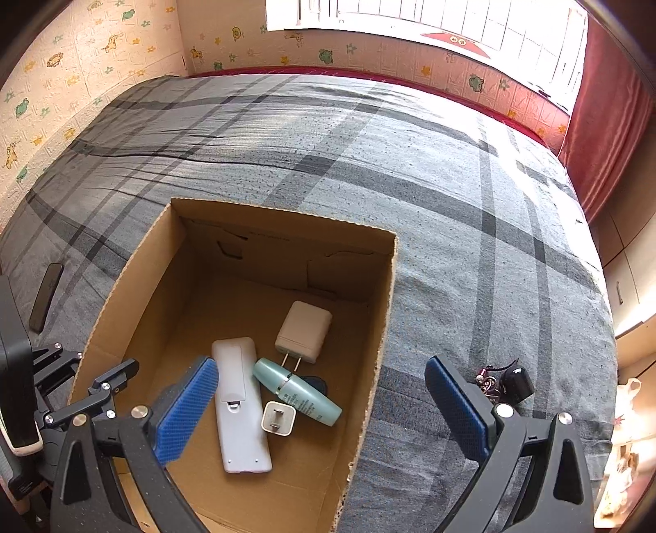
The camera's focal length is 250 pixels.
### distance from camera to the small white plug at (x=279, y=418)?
Looks like 18.8 centimetres.

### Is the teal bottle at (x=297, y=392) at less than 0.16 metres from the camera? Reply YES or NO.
NO

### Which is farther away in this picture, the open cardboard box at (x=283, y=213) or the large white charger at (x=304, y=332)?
The large white charger, I'd say.

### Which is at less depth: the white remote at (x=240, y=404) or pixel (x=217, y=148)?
The white remote at (x=240, y=404) is nearer the lens.

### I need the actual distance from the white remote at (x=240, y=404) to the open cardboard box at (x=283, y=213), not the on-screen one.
I get 16.9 centimetres.

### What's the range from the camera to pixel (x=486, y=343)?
Looks like 24.5 centimetres.

